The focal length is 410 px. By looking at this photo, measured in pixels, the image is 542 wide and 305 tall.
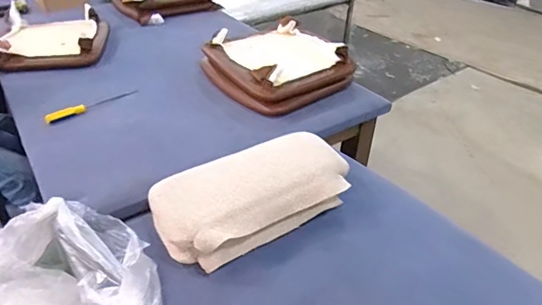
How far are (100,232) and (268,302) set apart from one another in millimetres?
419

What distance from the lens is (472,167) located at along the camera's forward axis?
2.51m

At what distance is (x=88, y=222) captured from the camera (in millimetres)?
924

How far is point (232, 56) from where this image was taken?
4.541 ft

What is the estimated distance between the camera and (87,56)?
61.58 inches

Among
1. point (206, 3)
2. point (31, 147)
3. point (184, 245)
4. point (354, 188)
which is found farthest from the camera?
point (206, 3)

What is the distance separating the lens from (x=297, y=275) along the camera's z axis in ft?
2.76

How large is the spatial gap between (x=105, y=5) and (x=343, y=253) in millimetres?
1975

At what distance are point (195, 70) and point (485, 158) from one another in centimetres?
191.3

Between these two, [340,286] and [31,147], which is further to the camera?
[31,147]

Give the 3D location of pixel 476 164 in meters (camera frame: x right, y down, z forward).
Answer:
(1.262, 0.077, 2.506)

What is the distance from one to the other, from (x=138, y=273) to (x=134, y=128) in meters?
0.62

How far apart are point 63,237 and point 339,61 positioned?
955mm

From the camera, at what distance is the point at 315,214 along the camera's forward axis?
93.2cm

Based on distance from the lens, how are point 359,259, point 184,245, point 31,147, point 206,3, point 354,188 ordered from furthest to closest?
point 206,3, point 31,147, point 354,188, point 359,259, point 184,245

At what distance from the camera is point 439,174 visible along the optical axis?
258.7cm

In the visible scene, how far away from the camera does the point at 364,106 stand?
4.429 ft

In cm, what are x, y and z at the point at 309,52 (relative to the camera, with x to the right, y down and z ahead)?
(13.1, -33.7, 137.1)

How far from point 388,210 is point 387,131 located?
1828 mm

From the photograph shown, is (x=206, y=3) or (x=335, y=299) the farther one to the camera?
(x=206, y=3)

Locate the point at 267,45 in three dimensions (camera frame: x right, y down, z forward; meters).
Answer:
(-0.012, -0.380, 1.444)

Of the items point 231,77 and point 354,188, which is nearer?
point 354,188

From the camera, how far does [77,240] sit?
874 mm
